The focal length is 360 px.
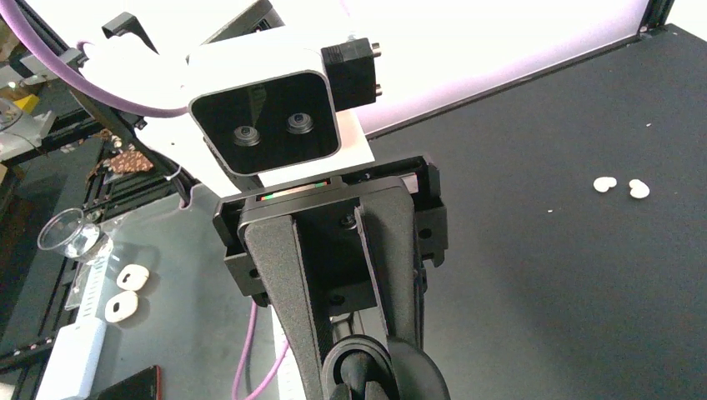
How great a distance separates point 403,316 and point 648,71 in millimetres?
768

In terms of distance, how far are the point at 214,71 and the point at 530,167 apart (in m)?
0.568

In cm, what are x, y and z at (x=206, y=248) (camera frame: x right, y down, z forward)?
(-26.0, 8.7, 65.5)

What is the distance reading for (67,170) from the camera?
2.253 meters

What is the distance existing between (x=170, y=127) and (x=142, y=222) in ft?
1.466

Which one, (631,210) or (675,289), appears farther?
(631,210)

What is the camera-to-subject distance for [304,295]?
0.422 feet

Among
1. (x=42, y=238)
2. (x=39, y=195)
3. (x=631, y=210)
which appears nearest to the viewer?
(x=631, y=210)

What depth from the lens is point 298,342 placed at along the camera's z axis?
12.3 centimetres

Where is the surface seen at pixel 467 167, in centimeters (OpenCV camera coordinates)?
(19.8, -5.6, 60.8)

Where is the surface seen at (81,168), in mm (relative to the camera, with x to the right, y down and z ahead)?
(-1662, -201, 2214)

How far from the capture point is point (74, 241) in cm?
67.5

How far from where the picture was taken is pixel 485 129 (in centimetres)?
64.8

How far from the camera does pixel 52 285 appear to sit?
0.715 m

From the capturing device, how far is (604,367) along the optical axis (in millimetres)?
394

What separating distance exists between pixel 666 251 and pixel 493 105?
0.359 metres

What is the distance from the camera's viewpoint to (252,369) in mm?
496

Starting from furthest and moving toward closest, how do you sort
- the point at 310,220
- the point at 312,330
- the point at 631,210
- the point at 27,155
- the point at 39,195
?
the point at 39,195
the point at 27,155
the point at 631,210
the point at 310,220
the point at 312,330

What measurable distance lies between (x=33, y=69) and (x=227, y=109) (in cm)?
75.2

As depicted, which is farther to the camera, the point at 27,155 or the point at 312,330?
the point at 27,155

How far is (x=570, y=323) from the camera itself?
0.428m

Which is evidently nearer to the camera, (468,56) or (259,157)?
(259,157)

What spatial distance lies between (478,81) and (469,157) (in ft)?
0.693
